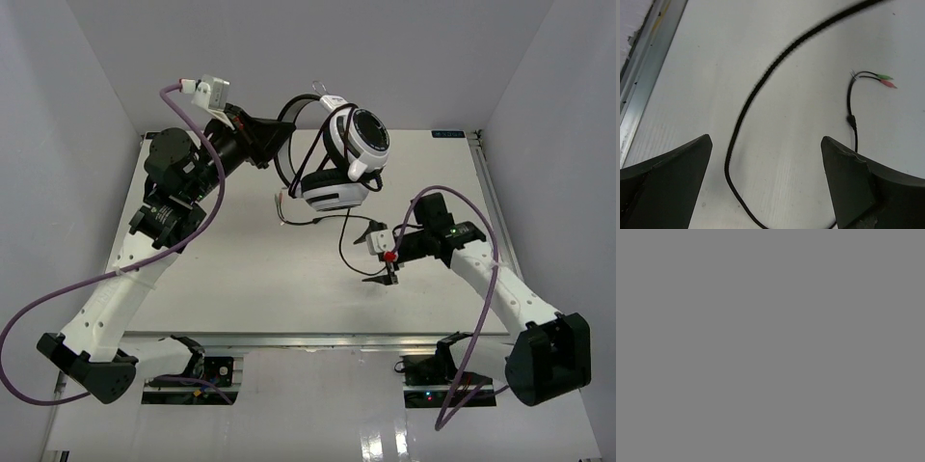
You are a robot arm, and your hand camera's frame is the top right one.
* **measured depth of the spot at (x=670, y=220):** 92 millimetres
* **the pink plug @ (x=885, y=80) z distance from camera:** 424 millimetres
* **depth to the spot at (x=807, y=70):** 364 millimetres
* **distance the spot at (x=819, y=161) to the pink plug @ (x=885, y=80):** 241 millimetres
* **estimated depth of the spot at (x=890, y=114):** 411 millimetres
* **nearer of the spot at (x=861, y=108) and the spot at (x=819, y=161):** The spot at (x=819, y=161)
